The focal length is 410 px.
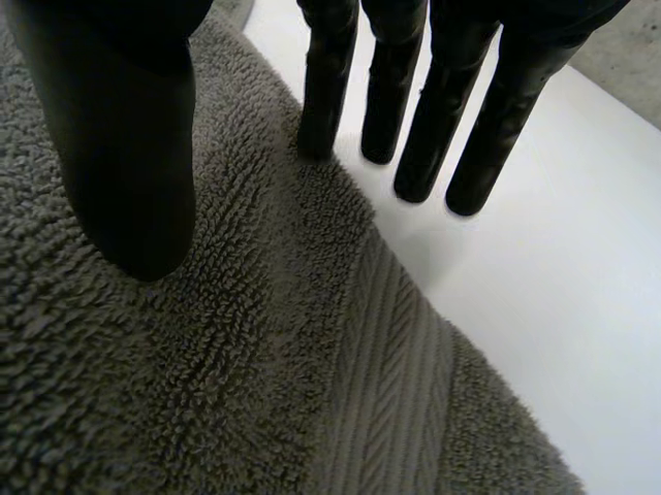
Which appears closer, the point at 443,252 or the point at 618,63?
the point at 443,252

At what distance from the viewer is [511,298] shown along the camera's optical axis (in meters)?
0.194

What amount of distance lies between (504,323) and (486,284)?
0.067 feet

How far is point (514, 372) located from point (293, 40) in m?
0.220

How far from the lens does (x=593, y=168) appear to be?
335 mm

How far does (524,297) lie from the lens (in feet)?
0.650

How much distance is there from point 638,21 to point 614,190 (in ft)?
1.004

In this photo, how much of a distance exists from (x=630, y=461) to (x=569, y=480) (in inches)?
1.77

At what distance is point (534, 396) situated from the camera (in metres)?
0.164

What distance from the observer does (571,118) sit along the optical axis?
1.304ft

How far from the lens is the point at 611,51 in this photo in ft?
1.661

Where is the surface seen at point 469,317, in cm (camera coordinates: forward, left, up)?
(17.7, -6.2, -3.2)

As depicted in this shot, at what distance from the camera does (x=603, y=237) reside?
26.6 cm

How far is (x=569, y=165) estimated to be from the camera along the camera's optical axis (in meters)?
0.319

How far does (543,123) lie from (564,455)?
29.7 cm

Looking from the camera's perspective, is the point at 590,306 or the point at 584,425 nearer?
the point at 584,425

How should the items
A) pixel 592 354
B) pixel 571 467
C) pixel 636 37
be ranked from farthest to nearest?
pixel 636 37, pixel 592 354, pixel 571 467

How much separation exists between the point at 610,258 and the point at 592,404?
0.119 meters

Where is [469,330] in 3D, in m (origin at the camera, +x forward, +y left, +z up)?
(0.171, -0.060, -0.037)

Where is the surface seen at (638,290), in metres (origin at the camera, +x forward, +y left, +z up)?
(0.241, -0.187, -0.028)

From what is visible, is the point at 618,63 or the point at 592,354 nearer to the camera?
the point at 592,354

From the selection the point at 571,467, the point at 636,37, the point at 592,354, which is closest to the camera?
the point at 571,467

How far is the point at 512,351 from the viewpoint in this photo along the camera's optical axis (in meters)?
0.174
